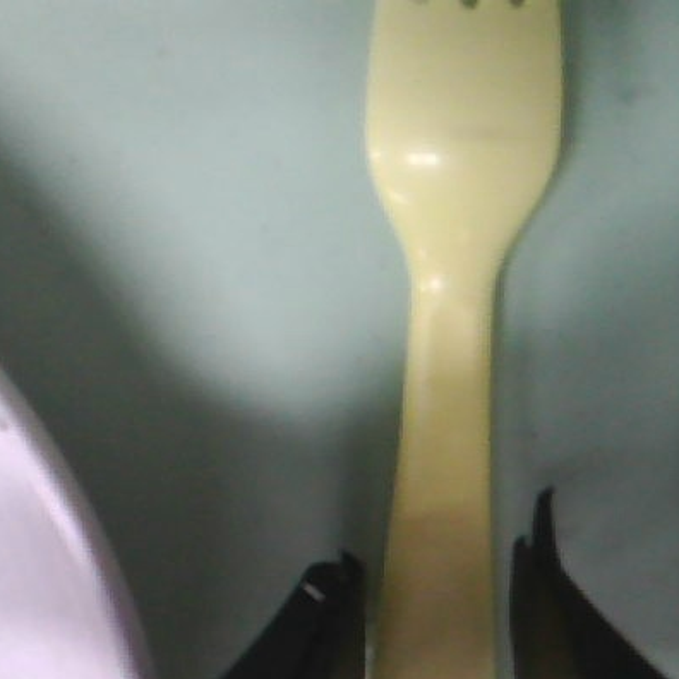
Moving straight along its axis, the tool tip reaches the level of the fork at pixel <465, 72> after 0.02 metres.
